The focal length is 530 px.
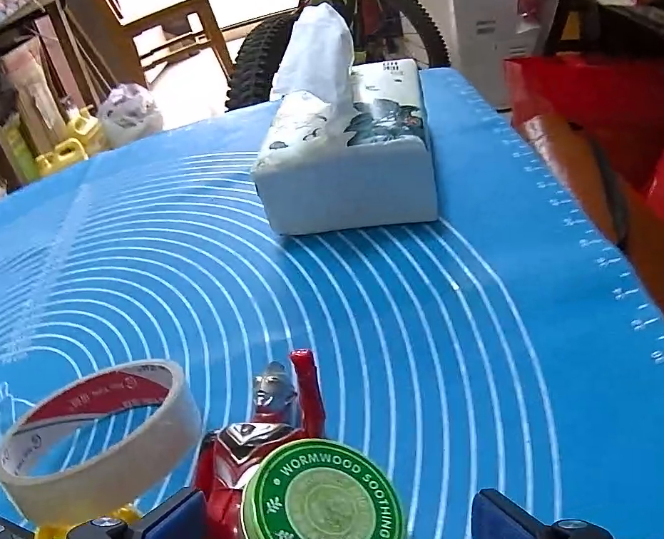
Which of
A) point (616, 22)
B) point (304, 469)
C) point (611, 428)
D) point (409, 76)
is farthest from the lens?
point (616, 22)

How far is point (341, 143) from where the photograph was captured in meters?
0.26

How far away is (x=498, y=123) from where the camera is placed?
0.36 metres

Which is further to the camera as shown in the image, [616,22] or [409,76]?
[616,22]

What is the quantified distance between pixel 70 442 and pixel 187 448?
3.14 inches

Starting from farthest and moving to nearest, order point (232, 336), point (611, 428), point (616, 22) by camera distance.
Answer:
point (616, 22) → point (232, 336) → point (611, 428)

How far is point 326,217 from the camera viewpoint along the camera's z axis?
0.927 ft

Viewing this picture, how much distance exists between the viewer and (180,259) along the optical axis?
1.004 ft

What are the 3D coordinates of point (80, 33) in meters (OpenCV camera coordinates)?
(-0.913, -0.919, 1.689)

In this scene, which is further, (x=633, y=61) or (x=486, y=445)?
(x=633, y=61)

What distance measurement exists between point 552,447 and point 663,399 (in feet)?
0.17

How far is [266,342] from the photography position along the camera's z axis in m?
0.24

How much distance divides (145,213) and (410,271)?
0.678ft

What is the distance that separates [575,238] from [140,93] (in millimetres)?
1715

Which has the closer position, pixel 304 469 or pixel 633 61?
pixel 304 469

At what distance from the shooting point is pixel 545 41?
971 mm

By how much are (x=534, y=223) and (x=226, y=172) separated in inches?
8.59

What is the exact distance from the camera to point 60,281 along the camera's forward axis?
12.82 inches

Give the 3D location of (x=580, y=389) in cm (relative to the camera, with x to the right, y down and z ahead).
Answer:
(9.4, 4.2, 18.3)

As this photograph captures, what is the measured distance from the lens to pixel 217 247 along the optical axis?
0.31m

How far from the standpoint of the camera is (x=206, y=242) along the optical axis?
314mm

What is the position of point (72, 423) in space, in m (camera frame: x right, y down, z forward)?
(-0.118, 0.064, 0.213)

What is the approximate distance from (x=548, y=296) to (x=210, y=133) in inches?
13.00
